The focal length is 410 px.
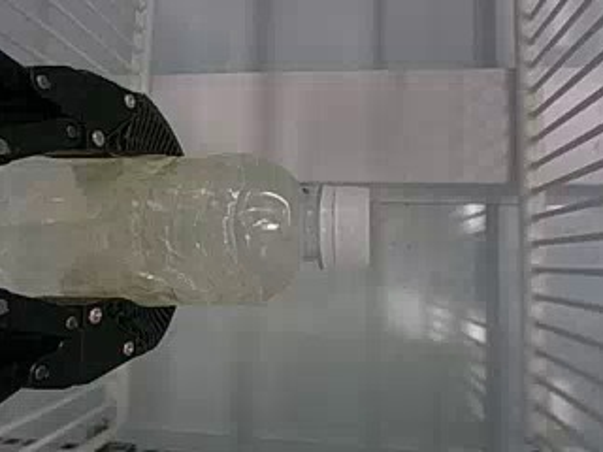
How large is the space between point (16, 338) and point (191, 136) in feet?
0.71

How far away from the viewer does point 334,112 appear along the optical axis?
11.62 inches

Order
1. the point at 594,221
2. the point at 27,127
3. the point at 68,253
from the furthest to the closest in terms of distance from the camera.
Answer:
the point at 594,221, the point at 68,253, the point at 27,127

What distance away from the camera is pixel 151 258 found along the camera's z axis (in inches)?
5.62

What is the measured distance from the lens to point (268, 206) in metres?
0.15

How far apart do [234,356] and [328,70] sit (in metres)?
0.23

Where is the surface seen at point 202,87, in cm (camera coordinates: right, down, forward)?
(-7.4, -10.5, 30.9)

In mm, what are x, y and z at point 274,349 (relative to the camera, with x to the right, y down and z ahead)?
(-20, 92, 305)

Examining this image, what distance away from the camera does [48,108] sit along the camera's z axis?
120 millimetres

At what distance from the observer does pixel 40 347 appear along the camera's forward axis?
115 mm

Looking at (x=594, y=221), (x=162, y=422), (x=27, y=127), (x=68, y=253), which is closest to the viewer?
(x=27, y=127)

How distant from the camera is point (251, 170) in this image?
0.15 metres

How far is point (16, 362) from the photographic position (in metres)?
0.11

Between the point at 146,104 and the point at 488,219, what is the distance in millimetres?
245

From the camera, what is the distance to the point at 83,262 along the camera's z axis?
142mm

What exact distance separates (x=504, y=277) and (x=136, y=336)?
25.1cm

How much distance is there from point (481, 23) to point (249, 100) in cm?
18.7

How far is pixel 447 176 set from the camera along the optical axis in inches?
11.08

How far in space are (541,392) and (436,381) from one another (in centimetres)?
6.6

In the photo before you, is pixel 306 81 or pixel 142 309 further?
pixel 306 81

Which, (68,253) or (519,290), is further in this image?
(519,290)

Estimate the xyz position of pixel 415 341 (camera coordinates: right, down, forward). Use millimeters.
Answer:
(82, 84, 293)

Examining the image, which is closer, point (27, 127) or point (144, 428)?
point (27, 127)
